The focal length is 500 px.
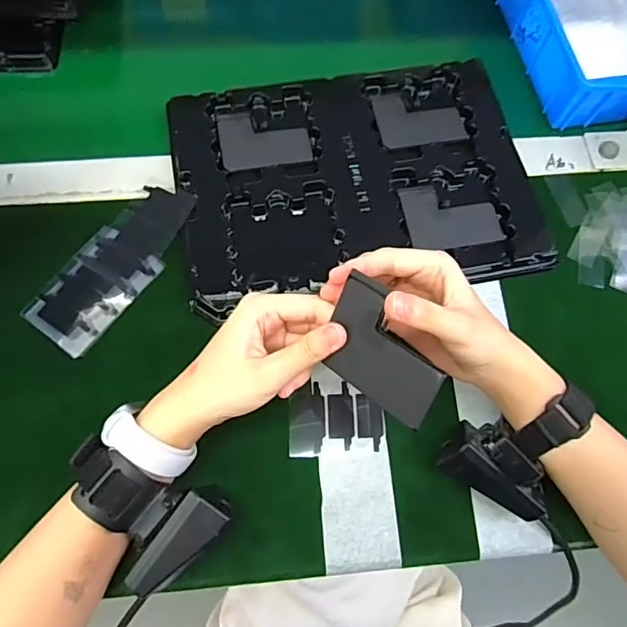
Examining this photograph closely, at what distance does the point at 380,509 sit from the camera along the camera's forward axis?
0.354 metres

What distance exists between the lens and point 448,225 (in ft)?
1.380

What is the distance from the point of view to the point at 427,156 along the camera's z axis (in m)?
0.432

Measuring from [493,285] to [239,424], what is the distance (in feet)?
0.772

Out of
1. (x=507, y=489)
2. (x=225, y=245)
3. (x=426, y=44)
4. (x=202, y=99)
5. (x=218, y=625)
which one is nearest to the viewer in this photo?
(x=507, y=489)

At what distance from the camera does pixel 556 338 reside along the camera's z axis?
15.67 inches

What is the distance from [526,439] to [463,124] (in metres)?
0.286

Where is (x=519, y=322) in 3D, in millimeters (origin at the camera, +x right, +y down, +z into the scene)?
(167, 8, 406)

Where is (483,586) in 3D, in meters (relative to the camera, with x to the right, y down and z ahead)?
(0.362, 0.582, 1.064)

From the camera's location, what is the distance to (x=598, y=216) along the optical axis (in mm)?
446

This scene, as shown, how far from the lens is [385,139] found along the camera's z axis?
17.50 inches

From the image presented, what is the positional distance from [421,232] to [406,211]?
2.3 centimetres

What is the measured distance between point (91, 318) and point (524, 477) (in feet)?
1.095

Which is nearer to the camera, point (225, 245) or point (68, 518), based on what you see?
point (68, 518)

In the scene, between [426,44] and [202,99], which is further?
[426,44]

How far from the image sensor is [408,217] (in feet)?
1.373

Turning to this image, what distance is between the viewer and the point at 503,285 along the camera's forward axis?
0.416m

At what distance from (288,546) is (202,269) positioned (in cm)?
21.2

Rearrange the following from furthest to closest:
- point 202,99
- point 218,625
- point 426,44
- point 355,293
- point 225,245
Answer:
point 426,44 → point 218,625 → point 202,99 → point 225,245 → point 355,293

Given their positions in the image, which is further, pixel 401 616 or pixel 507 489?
pixel 401 616

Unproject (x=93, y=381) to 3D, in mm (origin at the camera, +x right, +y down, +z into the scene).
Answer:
(-169, 52, 383)

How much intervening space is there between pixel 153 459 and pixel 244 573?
0.105 metres

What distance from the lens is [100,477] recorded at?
0.292 m
